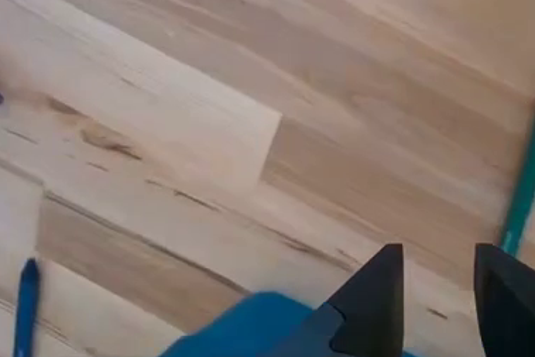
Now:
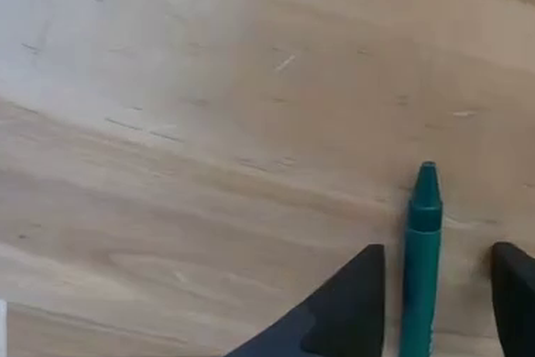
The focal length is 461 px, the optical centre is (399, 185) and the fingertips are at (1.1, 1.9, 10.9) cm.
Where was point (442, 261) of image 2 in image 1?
out of view
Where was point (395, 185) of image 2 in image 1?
out of view
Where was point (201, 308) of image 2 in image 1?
[396, 141]
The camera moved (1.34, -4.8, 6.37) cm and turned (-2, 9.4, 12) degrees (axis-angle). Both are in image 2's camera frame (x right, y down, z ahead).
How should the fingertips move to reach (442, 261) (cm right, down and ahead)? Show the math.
In image 1: out of view, so can't triangulate
Estimated depth ≈ 10.4 cm
Right of the camera = (x - centre x) · depth / focal length = (442 - 399) · 10.4 / 461 = 1.0 cm
Down from the camera = (y - centre y) · depth / focal length = (261 - 185) · 10.4 / 461 = 1.7 cm
From the fingertips = (right, down, depth) - fingertips = (1.0, 1.7, 10.4) - (1.1, 1.9, 10.9) = (-0.1, -0.2, -0.5) cm
Would the fingertips close on that exact spot? yes
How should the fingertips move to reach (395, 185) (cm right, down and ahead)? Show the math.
In image 1: out of view, so can't triangulate
Estimated depth ≈ 9.7 cm
Right of the camera = (x - centre x) · depth / focal length = (395 - 399) · 9.7 / 461 = -0.1 cm
Down from the camera = (y - centre y) · depth / focal length = (185 - 185) · 9.7 / 461 = 0.0 cm
From the fingertips = (right, down, depth) - fingertips = (-0.1, 0.0, 9.7) - (1.1, 1.9, 10.9) = (-1.2, -1.9, -1.2) cm
Would the fingertips close on that exact spot? no
